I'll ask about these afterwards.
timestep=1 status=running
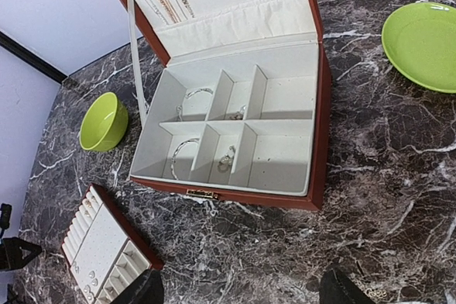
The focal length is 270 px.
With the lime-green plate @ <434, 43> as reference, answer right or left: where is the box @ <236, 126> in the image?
Left
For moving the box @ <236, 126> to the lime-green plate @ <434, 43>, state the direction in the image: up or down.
Up
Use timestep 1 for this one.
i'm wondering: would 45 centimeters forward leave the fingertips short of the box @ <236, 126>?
No
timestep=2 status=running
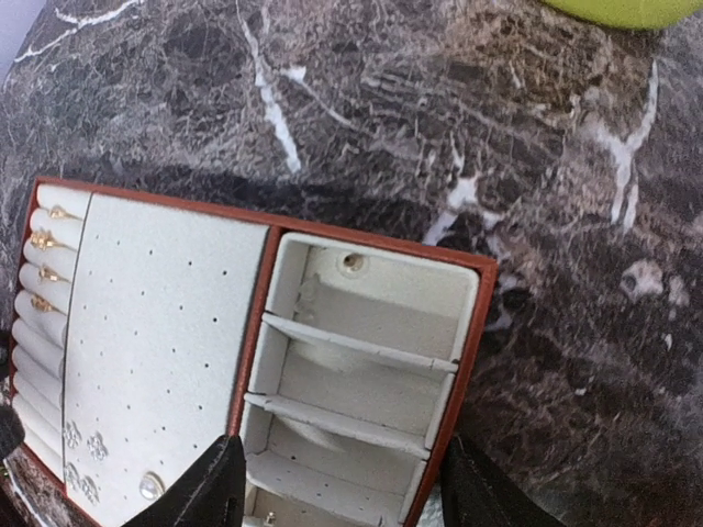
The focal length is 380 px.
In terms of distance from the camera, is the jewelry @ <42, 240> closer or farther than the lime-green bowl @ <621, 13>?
Farther
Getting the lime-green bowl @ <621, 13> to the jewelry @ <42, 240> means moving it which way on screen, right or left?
Left
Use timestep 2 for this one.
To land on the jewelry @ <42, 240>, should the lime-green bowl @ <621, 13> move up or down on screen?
Down
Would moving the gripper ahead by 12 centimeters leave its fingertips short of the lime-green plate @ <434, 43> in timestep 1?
Yes
